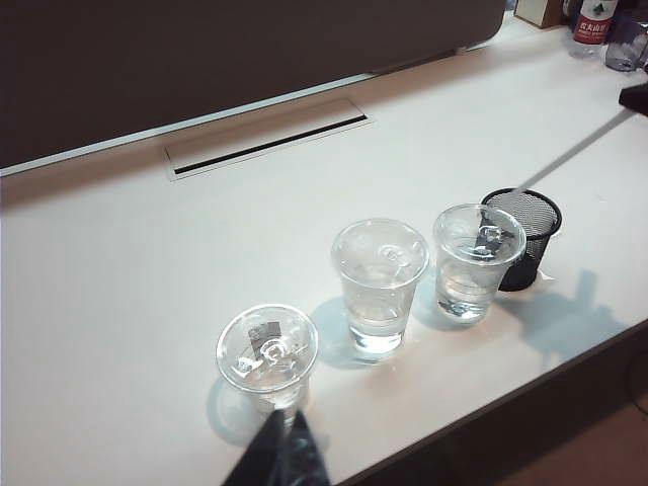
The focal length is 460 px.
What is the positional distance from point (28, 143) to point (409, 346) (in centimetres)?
73.3

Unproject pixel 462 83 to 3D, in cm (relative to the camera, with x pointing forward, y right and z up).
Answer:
(99.5, 27.9, 34.6)

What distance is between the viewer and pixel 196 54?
81.6 cm

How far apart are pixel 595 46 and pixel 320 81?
0.631 meters

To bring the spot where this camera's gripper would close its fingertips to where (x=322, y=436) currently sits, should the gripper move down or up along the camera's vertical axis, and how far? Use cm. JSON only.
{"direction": "down", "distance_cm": 16.1}

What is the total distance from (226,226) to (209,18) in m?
0.364

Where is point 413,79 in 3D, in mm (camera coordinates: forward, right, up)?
(1016, 178, 363)

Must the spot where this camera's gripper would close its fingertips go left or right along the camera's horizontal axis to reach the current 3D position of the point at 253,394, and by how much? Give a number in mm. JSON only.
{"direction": "left", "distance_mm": 60}

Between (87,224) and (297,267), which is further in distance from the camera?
(87,224)

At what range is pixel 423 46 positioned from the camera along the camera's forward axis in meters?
1.024

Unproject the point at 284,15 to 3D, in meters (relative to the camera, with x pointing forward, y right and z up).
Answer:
(0.835, -0.088, 0.413)

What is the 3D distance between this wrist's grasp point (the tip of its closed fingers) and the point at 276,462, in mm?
8

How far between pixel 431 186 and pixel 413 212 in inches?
2.78

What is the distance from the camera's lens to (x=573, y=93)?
3.089 feet

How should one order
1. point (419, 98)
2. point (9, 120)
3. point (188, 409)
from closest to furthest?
point (188, 409)
point (9, 120)
point (419, 98)

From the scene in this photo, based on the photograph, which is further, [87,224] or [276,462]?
[87,224]

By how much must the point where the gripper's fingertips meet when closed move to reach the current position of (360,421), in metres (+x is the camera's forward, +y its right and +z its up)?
(0.389, 0.039, -0.149)

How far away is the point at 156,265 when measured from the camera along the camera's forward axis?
657 millimetres

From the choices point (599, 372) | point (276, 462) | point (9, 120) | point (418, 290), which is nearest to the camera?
point (276, 462)

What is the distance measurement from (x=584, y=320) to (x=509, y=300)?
87 millimetres

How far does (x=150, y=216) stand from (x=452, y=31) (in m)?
0.763

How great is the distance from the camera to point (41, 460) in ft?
1.545

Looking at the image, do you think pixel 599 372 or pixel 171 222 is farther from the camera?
pixel 599 372

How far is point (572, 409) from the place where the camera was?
3.776 feet

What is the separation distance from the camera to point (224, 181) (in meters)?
0.789

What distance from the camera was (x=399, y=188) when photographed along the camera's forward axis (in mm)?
753

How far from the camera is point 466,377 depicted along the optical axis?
20.19 inches
